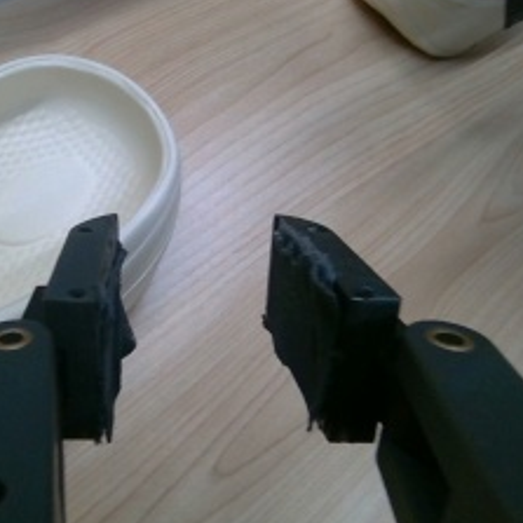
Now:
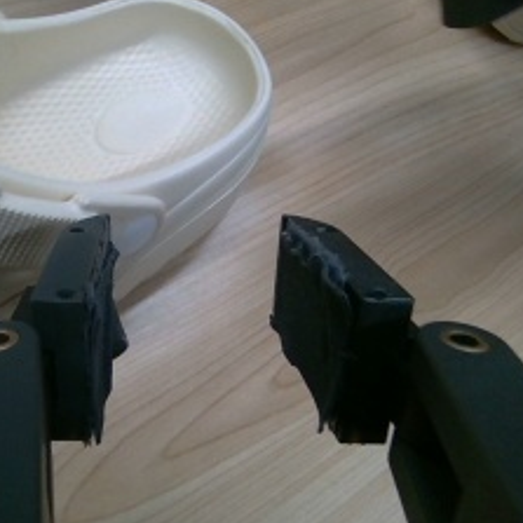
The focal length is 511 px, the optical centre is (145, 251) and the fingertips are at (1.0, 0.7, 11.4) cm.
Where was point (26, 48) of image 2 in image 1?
out of view
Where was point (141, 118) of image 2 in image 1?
[39, 198]
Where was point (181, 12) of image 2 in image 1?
[72, 74]
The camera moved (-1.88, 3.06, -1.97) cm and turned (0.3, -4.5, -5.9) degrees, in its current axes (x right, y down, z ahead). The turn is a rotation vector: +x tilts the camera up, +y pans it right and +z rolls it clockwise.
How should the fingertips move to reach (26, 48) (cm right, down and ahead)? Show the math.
Same point in image 1: out of view, so can't triangulate
Depth by eye ≈ 17.0 cm
Right of the camera = (x − centre x) × depth / focal length = (26 − 145) × 17.0 / 511 = -4.0 cm
Down from the camera = (y − centre y) × depth / focal length = (48 − 251) × 17.0 / 511 = -6.8 cm
Offset = (right, down, depth) − fingertips = (-4.0, -6.8, 17.0) − (1.0, 0.7, 11.4) = (-5.0, -7.5, 5.6) cm
Would closing now pinch that exact spot? no
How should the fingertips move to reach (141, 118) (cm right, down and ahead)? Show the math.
Same point in image 1: (39, 198)
Lens distortion: small
Corrected for the turn = (39, 198) rotated by (-0.3, 4.5, 5.9) degrees = (86, 193)
Disparity in y = 193 − 118 = 75 px
Pixels from centre = 193 − 251 = -58 px
Depth = (focal length × move down − pixels from centre × move ahead) / disparity = (511 × 3.06 − (-58) × (-1.97)) / 75 = (1563.66 − 114.26) / 75 = 1449.4 / 75 = 19.3 cm
Right of the camera = (x − centre x) × depth / focal length = (141 − 145) × 19.3 / 511 = -0.2 cm
Down from the camera = (y − centre y) × depth / focal length = (118 − 251) × 19.3 / 511 = -5.0 cm
Offset = (right, down, depth) − fingertips = (-0.2, -5.0, 19.3) − (1.0, 0.7, 11.4) = (-1.2, -5.7, 7.9) cm
Would closing now pinch that exact spot? no
